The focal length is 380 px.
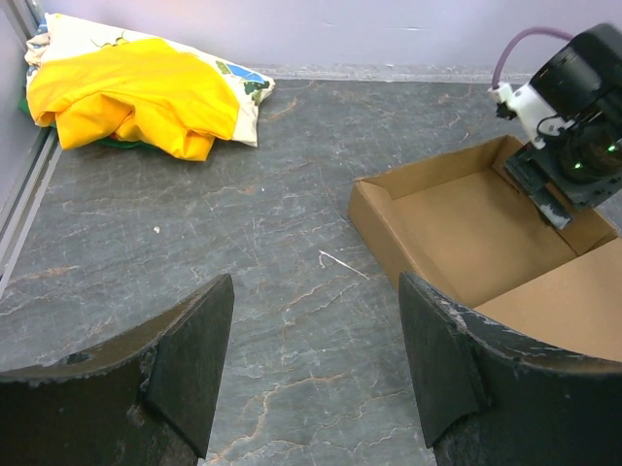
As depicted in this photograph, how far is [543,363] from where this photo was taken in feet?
0.205

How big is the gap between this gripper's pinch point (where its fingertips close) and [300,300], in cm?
27.9

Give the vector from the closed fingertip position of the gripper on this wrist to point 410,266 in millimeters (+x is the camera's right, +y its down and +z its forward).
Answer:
(100, 16, 245)

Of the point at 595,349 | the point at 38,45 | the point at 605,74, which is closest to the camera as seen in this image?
the point at 605,74

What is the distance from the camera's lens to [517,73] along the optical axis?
28.72 inches

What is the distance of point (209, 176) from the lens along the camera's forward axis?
522 millimetres

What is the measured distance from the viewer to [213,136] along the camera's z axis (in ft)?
1.700

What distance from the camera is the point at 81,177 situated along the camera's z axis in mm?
503

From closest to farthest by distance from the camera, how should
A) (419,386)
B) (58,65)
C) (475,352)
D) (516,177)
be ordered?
(475,352) → (419,386) → (516,177) → (58,65)

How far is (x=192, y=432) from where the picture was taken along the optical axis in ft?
0.328

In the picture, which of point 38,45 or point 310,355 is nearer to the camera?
point 310,355

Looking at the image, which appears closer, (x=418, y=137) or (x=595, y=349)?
(x=595, y=349)

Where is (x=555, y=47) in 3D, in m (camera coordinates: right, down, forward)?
(0.445, -0.346, 0.700)

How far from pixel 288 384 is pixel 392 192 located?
27.6cm

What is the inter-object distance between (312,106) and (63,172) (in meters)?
0.380

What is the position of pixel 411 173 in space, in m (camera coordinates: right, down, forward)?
(0.124, -0.077, 0.496)

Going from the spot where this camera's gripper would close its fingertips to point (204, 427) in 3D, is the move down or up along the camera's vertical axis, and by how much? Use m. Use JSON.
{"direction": "down", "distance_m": 0.038}

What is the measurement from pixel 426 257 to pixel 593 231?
0.217 m

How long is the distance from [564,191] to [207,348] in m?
0.428

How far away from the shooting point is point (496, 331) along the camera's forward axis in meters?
0.087

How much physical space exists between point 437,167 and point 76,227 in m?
0.467

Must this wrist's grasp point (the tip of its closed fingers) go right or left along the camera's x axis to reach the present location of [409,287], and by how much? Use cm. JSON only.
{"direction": "right", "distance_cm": 3.4}

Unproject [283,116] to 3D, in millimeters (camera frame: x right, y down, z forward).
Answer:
(-54, -188, 611)

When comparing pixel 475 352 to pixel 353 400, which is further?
pixel 353 400

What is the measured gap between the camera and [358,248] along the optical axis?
0.471m

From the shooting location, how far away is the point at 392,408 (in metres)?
0.363

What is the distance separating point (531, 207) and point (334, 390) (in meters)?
0.382
